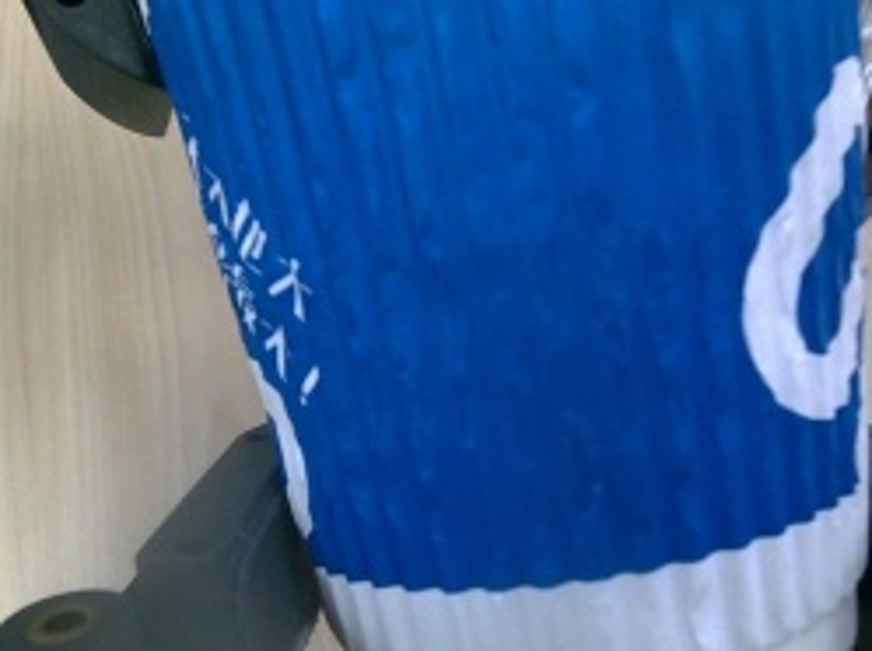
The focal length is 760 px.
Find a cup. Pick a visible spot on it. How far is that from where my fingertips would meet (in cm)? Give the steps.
Where the fingertips would meet: at (548, 477), depth ≈ 11.2 cm
Cup: at (534, 201), depth ≈ 5.6 cm
Ahead = object depth - fingertip depth = 5.6 - 11.2 = -5.6 cm
Right of the fingertips ≈ -0.6 cm
Down from the fingertips ≈ -2.5 cm
Distance = √(ahead² + right² + down²) = √((-5.6)² + (-0.6)² + (-2.5)²) = 6.2 cm
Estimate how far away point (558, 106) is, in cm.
5.4
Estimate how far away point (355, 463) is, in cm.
6.7
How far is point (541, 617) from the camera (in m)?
0.066
